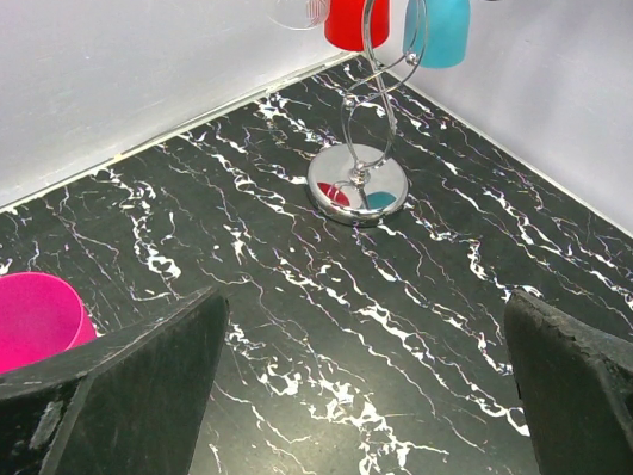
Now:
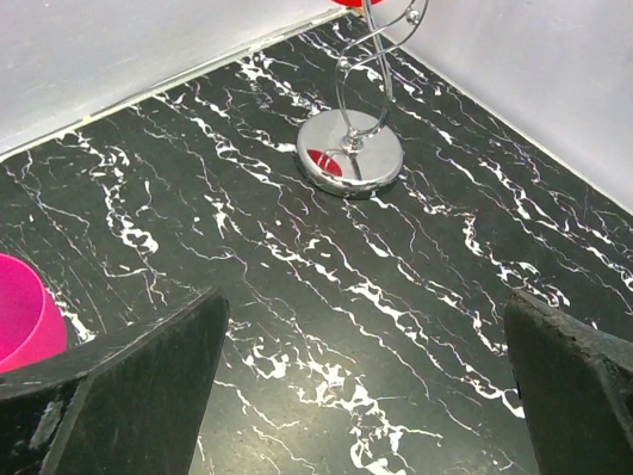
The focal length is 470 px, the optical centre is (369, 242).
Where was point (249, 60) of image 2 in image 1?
[266, 100]
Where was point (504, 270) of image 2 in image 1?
[508, 293]
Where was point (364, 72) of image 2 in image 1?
[373, 109]
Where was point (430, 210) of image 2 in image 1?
[436, 237]
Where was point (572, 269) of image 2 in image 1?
[576, 292]
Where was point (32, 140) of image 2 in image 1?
[69, 176]
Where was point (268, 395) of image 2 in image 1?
[281, 411]
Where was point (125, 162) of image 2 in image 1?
[152, 196]
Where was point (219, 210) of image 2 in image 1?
[237, 238]
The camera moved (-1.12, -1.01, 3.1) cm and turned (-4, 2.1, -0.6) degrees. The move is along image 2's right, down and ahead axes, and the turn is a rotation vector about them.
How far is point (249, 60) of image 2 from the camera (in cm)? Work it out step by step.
In image 1: (266, 100)
Lens distortion: small
With the camera's turn undone = (266, 100) rotated by (4, -2.1, 0.6) degrees = (247, 61)
Shift in x = 247 - 249 = -2 px, too small to triangulate
Depth: about 69.4 cm
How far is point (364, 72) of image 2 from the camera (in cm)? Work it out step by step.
In image 1: (373, 109)
Lens distortion: small
With the camera's turn undone = (373, 109) rotated by (4, -2.1, 0.6) degrees = (357, 73)
Shift in x = 357 - 364 = -7 px, too small to triangulate
Depth: about 73.8 cm
